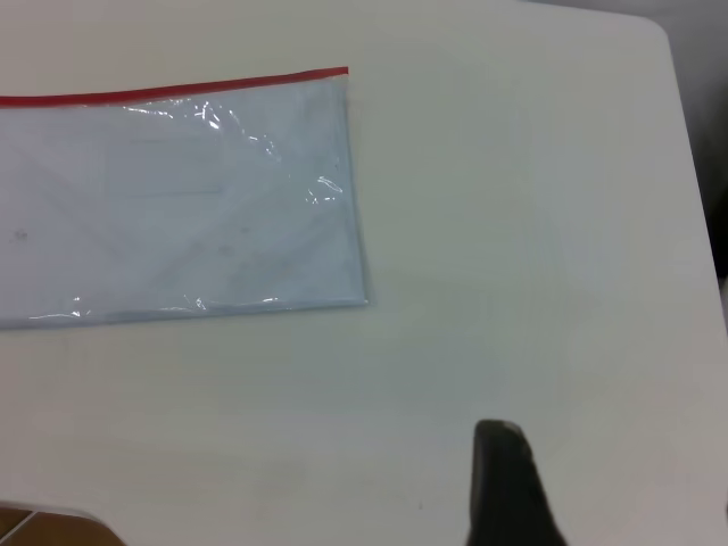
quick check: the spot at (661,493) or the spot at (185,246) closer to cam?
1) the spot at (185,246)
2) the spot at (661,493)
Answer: 2
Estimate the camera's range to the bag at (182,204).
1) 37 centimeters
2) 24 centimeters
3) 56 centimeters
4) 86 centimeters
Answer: 3
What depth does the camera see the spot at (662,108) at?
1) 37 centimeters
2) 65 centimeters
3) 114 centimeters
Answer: 2
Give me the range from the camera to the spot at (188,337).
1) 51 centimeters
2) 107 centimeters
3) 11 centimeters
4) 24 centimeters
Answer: 1
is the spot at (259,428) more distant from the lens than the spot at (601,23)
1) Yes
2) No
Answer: 2
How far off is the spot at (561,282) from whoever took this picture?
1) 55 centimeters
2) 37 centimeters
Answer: 1
